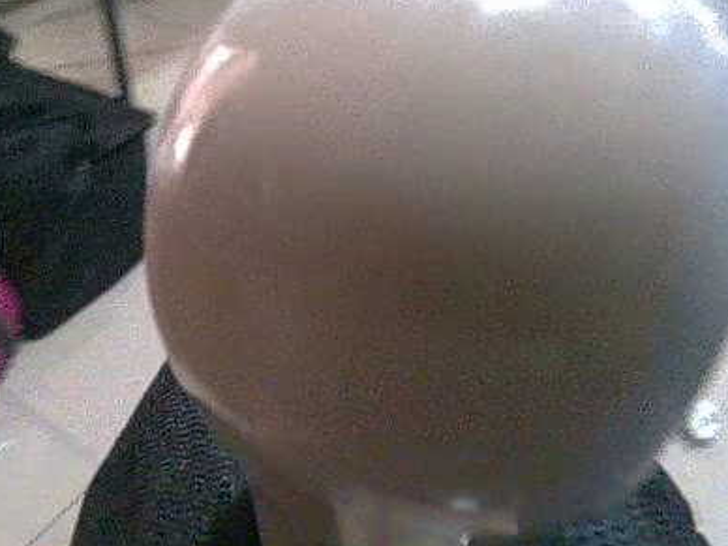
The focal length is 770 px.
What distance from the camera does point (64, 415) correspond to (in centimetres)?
99.6

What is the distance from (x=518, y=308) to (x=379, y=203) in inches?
0.43

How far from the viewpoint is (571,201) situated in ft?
0.160

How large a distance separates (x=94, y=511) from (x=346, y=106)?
0.039 metres

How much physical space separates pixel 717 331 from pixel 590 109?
19mm

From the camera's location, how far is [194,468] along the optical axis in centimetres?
6.1

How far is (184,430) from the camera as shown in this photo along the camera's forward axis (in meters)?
0.064

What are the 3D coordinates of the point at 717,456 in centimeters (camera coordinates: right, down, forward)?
(42.9, 22.5, 100.1)

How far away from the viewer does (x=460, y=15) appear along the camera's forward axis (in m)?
0.049

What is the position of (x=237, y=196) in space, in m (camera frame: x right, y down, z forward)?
(-0.009, -0.005, 0.052)

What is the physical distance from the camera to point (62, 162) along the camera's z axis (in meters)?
0.967

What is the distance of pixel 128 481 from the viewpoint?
6.2 centimetres

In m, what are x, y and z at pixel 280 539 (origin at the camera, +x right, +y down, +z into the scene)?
(-0.006, 0.019, 0.056)

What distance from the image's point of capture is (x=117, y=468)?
2.51 inches

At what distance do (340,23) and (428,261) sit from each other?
0.017m

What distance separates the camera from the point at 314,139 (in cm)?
4.9
